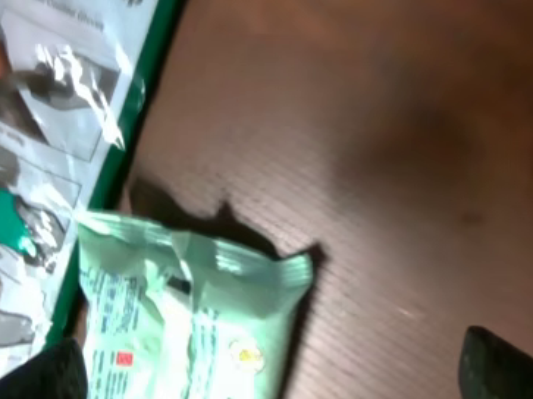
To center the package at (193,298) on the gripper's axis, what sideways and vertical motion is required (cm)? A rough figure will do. Left: 2cm / down: 2cm
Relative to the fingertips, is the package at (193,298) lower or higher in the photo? Higher
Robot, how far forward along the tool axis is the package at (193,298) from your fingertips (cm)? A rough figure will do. 5cm
